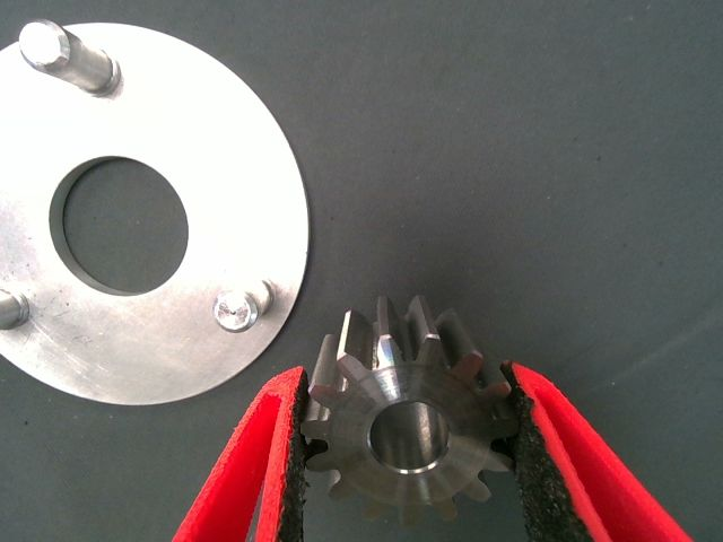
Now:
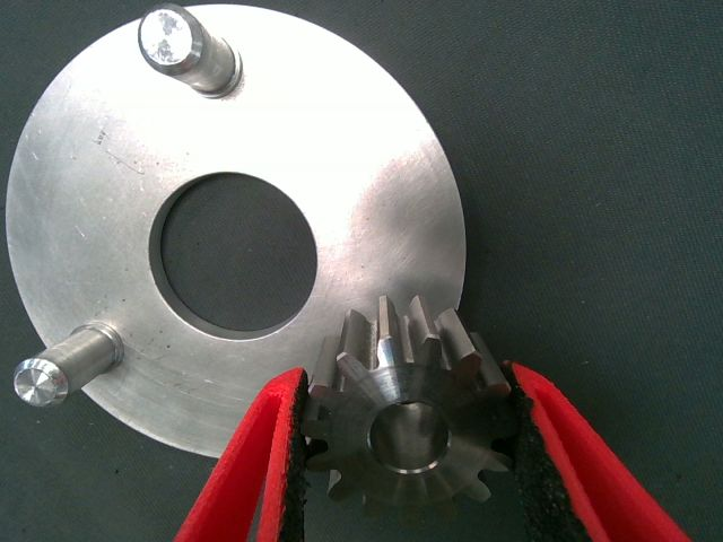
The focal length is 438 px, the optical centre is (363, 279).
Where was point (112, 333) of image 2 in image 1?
[18, 294]
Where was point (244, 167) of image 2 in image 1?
[126, 152]
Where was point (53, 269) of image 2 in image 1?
out of view
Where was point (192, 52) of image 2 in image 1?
[61, 55]
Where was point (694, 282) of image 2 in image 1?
[507, 243]
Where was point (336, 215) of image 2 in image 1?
[201, 189]
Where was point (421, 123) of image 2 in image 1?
[266, 115]
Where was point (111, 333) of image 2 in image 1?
[17, 294]
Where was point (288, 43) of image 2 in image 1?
[156, 53]
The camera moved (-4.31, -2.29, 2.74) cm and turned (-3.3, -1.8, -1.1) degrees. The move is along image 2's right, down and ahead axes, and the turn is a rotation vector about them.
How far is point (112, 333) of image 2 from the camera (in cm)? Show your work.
Match in image 1: (18, 294)
Lens distortion: small
Corrected for the turn = (18, 294) rotated by (3.3, 1.8, 1.1) degrees = (40, 262)
Disparity in x = 40 - 112 = -72 px
Pixels from centre = 40 - 363 = -323 px
Depth = (focal length · move right - pixels from centre · move ahead) / disparity = (438 · (-4.31) - (-323) · 2.74) / (-72) = (-1887.78 - (-885.02)) / (-72) = -1002.76 / (-72) = 13.9 cm
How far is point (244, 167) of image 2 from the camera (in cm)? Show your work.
Match in image 1: (126, 152)
Lens distortion: small
Corrected for the turn = (126, 152) rotated by (3.3, 1.8, 1.1) degrees = (142, 122)
Disparity in x = 142 - 244 = -102 px
Pixels from centre = 142 - 363 = -221 px
Depth = (focal length · move right - pixels from centre · move ahead) / disparity = (438 · (-4.31) - (-221) · 2.74) / (-102) = (-1887.78 - (-605.54)) / (-102) = -1282.24 / (-102) = 12.6 cm
